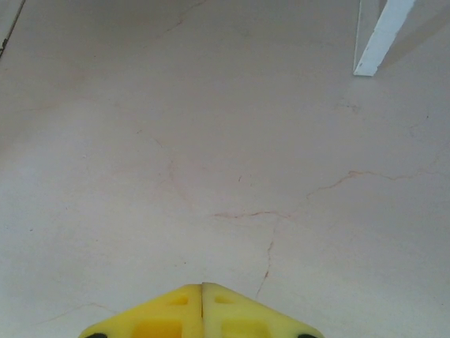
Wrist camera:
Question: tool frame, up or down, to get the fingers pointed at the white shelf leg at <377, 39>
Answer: You'd move up.

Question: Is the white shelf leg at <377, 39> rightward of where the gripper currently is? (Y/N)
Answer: Y

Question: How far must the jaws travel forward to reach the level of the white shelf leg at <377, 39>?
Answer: About 112 millimetres, forward only.

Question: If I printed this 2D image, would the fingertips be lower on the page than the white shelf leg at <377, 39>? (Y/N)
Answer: Y.

